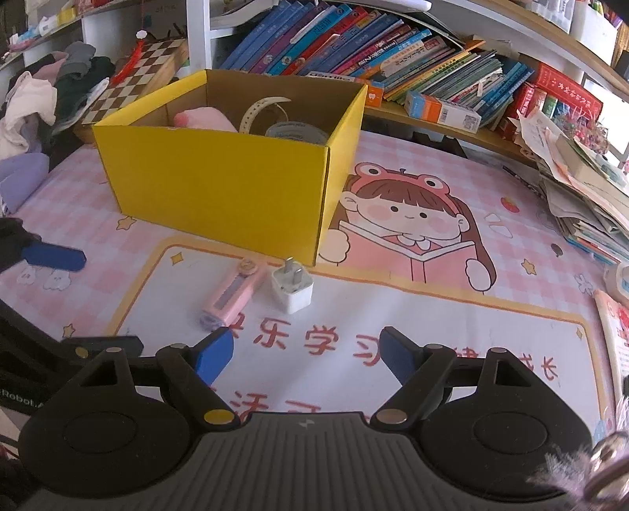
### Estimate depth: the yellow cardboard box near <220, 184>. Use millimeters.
Its depth is about 221 millimeters.

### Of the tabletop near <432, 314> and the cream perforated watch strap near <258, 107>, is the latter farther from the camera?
yes

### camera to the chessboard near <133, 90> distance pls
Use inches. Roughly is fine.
Close to 16 inches.

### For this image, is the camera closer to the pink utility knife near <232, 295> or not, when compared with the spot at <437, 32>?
yes

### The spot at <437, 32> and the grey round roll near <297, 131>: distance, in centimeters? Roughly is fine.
37 centimeters or so.

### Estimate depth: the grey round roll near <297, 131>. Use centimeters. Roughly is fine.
The depth is 34 centimeters.

